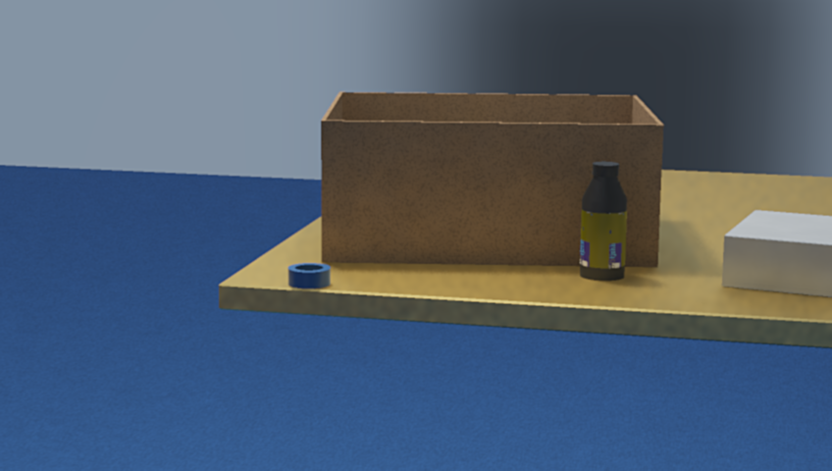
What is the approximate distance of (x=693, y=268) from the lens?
192.7 cm

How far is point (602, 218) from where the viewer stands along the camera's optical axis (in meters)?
1.843

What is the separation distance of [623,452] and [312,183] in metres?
3.437

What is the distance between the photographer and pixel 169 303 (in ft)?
15.214

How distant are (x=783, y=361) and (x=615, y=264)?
2.371 m

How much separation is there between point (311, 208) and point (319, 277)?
431.3 centimetres

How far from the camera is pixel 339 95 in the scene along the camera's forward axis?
7.076 feet

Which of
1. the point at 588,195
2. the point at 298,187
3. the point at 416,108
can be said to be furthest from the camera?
the point at 298,187

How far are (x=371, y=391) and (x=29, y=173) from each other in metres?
3.437

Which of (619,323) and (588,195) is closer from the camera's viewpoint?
(619,323)

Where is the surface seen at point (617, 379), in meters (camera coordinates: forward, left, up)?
(3.936, -0.488, -0.348)

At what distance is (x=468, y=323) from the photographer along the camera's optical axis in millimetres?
1772

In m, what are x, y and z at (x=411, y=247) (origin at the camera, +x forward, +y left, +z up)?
(1.933, 0.005, -0.015)

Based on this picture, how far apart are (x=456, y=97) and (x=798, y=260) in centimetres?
58.1

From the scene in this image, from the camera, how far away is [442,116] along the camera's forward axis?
2.198 meters

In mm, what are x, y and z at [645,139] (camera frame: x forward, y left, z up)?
(1901, -268, 112)

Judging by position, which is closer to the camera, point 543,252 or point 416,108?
point 543,252

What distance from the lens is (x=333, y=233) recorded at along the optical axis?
1932 mm

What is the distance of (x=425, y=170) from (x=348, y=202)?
99 millimetres

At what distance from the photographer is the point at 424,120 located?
7.218 feet

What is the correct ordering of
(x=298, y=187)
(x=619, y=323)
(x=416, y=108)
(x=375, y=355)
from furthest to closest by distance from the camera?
(x=298, y=187) → (x=375, y=355) → (x=416, y=108) → (x=619, y=323)

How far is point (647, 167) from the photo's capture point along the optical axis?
1.907 meters

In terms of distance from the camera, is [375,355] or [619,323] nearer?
[619,323]
